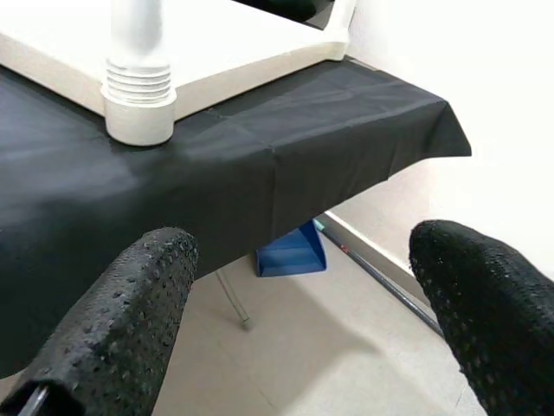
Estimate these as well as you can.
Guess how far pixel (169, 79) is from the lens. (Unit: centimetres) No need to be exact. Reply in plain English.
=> The estimated depth of pixel (169, 79) from the camera is 27 cm.
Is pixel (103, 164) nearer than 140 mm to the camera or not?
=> No
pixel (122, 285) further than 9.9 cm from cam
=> No
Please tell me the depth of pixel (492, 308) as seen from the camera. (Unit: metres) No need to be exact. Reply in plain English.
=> In this image, the depth of pixel (492, 308) is roughly 0.07 m.
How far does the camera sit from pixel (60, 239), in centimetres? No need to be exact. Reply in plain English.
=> Pixel (60, 239) has a depth from the camera of 21 cm.
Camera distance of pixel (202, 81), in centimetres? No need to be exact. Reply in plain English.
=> Pixel (202, 81) is at a depth of 36 cm.
